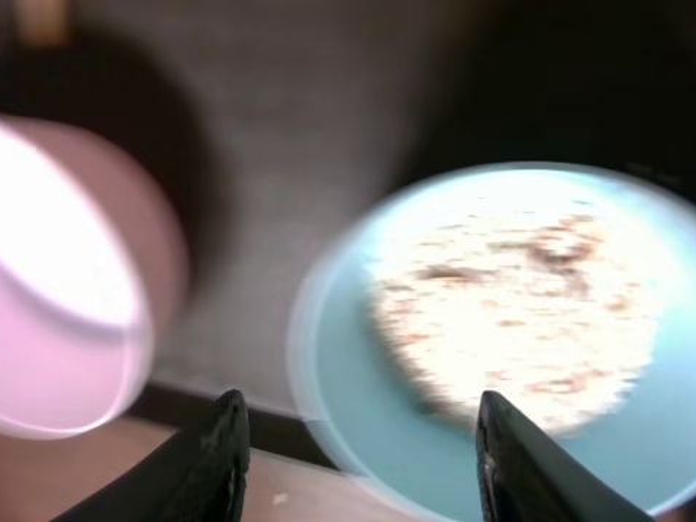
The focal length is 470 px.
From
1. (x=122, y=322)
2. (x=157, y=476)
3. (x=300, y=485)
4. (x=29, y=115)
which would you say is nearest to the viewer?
(x=157, y=476)

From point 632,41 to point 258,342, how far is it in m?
0.168

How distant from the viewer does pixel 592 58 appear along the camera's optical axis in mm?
134

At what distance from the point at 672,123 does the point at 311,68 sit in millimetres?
111

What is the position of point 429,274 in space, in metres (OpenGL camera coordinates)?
(0.028, -0.005, -0.161)

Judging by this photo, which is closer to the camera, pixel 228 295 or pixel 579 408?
pixel 579 408

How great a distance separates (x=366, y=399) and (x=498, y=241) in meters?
0.071

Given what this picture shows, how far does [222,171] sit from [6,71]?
0.090m

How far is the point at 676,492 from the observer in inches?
5.30

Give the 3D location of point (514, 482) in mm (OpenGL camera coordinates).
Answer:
(26, -34, -72)

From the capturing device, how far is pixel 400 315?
0.169 m

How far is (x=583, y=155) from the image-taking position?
0.145 m

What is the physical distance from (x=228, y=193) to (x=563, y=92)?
0.119m

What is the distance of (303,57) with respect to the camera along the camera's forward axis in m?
0.152

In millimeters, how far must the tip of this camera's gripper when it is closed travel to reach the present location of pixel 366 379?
74

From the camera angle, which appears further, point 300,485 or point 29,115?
point 300,485

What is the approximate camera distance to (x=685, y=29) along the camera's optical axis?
0.127 metres

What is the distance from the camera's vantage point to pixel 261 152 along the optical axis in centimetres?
16.8

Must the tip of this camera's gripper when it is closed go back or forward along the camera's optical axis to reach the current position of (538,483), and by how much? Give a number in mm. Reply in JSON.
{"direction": "back", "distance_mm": 32}

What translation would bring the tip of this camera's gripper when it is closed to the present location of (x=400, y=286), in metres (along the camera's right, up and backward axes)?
(0.017, 0.026, -0.070)

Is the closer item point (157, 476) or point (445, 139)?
point (157, 476)

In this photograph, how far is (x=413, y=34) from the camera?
0.142m

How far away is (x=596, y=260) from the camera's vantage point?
0.484 ft

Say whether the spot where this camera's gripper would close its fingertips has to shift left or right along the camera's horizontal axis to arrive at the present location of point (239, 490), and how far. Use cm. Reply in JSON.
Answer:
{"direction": "left", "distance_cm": 2.2}

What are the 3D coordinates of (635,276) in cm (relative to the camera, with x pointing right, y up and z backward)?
(9.1, -0.5, -14.6)

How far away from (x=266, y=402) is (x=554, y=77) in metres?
0.171

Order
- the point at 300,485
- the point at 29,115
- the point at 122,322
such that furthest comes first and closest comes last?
the point at 300,485
the point at 122,322
the point at 29,115
